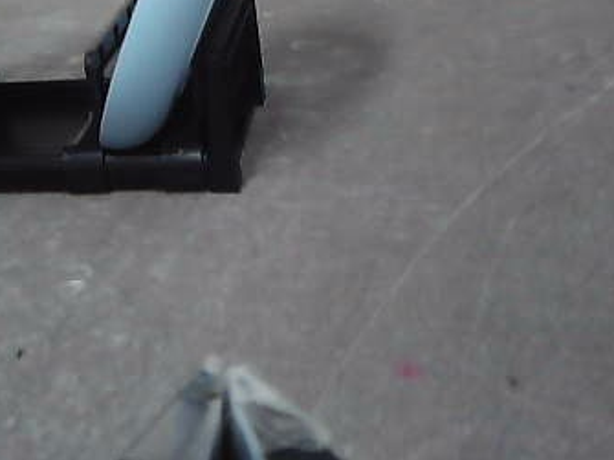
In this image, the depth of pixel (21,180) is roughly 44.7 cm.
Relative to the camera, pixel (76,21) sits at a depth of 67.6 cm.
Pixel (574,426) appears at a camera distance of 28.9 cm.
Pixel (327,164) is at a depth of 45.0 cm.
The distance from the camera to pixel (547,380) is 30.7 cm.
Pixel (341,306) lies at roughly 34.9 cm from the camera.
